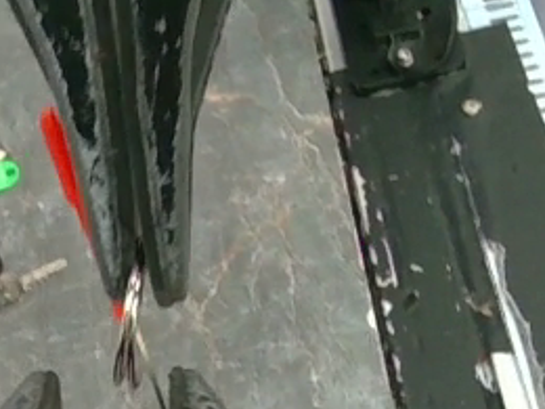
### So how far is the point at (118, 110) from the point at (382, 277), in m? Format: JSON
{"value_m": 0.413}

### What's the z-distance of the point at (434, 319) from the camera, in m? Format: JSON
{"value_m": 0.500}

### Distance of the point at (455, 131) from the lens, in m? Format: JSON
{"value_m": 0.563}

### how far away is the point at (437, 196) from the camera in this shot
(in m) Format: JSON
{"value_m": 0.542}

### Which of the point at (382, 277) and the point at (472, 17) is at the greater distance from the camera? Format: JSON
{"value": "point at (472, 17)"}

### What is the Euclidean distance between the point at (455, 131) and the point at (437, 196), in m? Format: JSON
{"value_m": 0.046}

